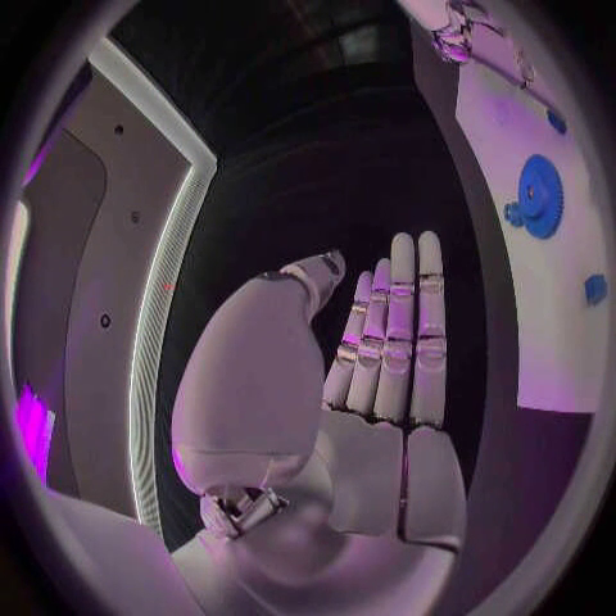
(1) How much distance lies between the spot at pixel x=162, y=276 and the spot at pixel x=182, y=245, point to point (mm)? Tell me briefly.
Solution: Straight-line distance, the spot at pixel x=162, y=276 to the spot at pixel x=182, y=245: 259 mm.
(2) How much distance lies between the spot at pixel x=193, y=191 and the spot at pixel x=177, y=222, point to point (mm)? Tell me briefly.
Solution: Straight-line distance, the spot at pixel x=193, y=191 to the spot at pixel x=177, y=222: 244 mm.
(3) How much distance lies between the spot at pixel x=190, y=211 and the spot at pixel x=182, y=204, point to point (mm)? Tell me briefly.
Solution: Straight-line distance, the spot at pixel x=190, y=211 to the spot at pixel x=182, y=204: 80 mm.
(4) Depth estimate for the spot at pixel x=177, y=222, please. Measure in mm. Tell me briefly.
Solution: The spot at pixel x=177, y=222 appears at a camera distance of 1071 mm.
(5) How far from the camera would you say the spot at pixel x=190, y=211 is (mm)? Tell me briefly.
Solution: The z-distance from the camera to the spot at pixel x=190, y=211 is 1135 mm.
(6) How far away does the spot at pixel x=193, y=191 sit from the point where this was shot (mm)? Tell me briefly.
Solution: The spot at pixel x=193, y=191 is at a depth of 1111 mm.
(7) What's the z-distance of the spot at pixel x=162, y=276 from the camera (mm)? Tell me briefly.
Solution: Looking through the camera, the spot at pixel x=162, y=276 is about 1055 mm away.
